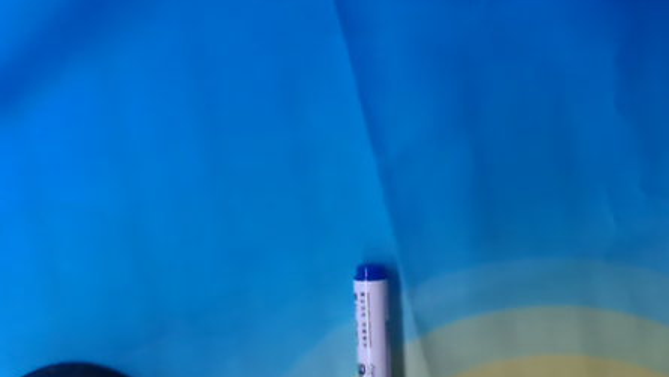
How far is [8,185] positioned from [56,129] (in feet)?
0.104

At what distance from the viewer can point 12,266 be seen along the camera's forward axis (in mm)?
305

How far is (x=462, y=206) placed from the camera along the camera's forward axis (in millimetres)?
310

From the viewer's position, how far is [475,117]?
30.9 cm

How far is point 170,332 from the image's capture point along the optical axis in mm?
308

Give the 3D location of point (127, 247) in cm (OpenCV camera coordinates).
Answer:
(-9.1, 2.6, 30.7)

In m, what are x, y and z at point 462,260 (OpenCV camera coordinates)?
(0.059, 0.033, 0.311)

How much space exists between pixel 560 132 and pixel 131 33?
0.644 feet

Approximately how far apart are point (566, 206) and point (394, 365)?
0.358 feet

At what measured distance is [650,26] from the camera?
1.016ft

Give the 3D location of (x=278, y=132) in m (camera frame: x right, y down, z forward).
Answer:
(-0.025, -0.025, 0.307)

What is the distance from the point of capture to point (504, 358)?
0.312 m

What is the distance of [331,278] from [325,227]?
0.024 metres

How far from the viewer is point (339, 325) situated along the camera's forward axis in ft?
1.016

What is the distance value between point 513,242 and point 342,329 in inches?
3.51

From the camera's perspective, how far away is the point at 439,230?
31.0 cm

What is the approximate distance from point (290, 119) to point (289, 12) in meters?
0.047

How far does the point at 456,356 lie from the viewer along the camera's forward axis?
0.312 meters
